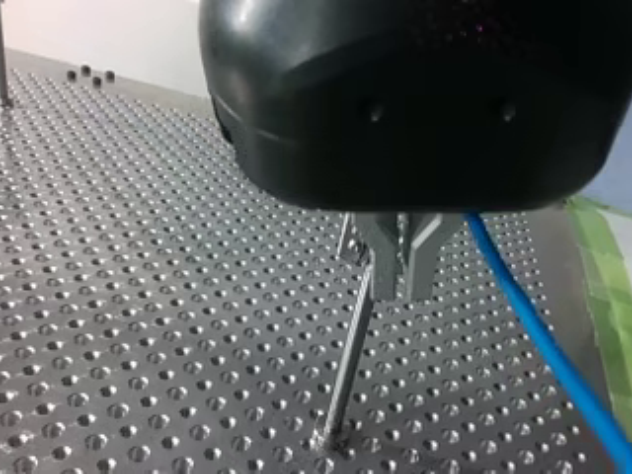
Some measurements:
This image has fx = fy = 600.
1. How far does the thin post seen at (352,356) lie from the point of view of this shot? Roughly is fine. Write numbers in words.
twenty-seven centimetres
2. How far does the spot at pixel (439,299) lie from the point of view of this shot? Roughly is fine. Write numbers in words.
forty-two centimetres
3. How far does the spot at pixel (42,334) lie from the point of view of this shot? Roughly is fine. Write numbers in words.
thirty-three centimetres
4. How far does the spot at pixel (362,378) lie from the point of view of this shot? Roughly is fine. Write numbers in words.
thirty-three centimetres
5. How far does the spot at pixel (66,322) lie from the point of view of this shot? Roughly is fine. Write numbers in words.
thirty-four centimetres
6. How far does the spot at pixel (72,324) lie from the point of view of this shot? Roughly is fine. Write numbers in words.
thirty-four centimetres
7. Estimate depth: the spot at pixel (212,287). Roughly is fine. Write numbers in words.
thirty-nine centimetres
